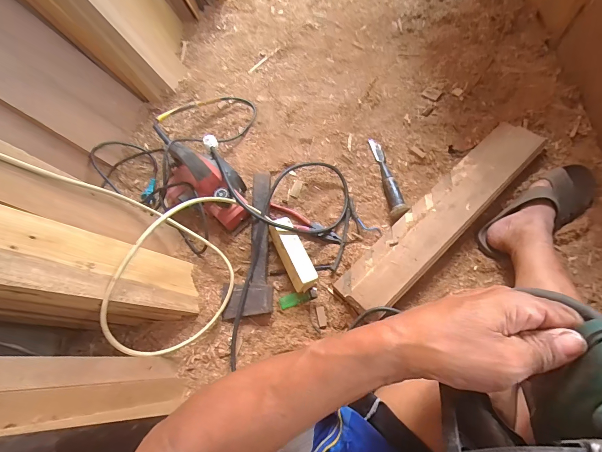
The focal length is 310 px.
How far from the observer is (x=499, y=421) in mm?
300

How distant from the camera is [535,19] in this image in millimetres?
927

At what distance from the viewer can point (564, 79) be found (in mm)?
808

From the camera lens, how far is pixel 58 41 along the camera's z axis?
0.85m

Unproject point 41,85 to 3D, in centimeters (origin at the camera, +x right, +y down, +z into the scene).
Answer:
(-67.6, -36.5, 80.4)

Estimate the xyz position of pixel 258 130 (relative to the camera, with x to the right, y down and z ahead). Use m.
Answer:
(-0.122, -0.273, 0.889)

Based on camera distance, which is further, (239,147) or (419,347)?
(239,147)

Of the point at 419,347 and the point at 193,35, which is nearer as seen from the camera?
the point at 419,347

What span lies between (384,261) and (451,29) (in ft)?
2.93

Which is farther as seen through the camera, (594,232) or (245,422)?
(594,232)

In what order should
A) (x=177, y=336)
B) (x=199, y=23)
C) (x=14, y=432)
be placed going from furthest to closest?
(x=199, y=23) → (x=177, y=336) → (x=14, y=432)

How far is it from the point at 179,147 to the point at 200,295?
13.40 inches

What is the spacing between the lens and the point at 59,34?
822mm

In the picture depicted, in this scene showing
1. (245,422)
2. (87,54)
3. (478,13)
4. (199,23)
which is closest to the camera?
(245,422)

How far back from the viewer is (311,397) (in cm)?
24.7

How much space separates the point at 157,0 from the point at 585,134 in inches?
51.88

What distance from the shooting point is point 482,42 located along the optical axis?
38.02 inches

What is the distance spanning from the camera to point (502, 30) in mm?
960

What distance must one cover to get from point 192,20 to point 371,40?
2.154 ft

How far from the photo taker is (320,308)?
65.6cm

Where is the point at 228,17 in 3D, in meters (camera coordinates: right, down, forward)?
(-0.265, -0.764, 1.135)

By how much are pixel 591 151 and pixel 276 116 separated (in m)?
0.78

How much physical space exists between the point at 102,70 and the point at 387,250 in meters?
0.99
